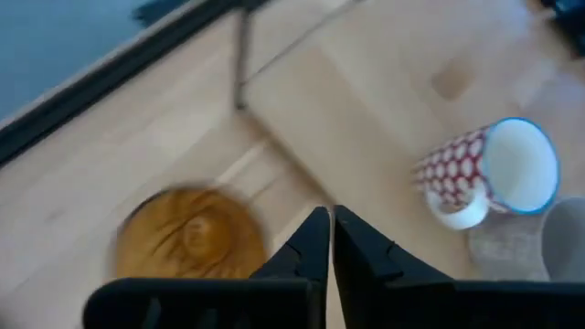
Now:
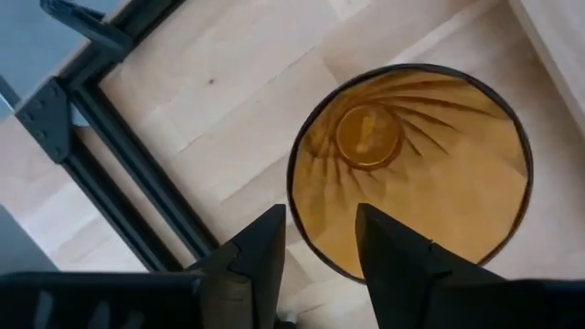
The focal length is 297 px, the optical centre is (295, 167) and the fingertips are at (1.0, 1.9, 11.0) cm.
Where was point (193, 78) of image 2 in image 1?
[30, 212]
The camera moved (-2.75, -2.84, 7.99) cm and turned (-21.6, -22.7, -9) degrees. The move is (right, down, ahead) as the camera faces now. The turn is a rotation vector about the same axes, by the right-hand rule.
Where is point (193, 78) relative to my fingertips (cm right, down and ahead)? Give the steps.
Same point in image 1: (30, 212)
Lens distortion: small
Corrected for the turn = (30, 212) rotated by (21.6, 22.7, 9) degrees = (193, 73)
Disparity in y = 73 - 78 = -5 px, too small to triangulate
Estimated depth ≈ 27.3 cm
Right of the camera = (x - centre x) * depth / focal length = (193 - 295) * 27.3 / 297 = -9.4 cm
Down from the camera = (y - centre y) * depth / focal length = (78 - 167) * 27.3 / 297 = -8.2 cm
From the fingertips = (right, down, depth) - fingertips = (-9.4, -8.2, 27.3) - (1.0, 1.9, 11.0) = (-10.4, -10.1, 16.3) cm
Between the fingers? no
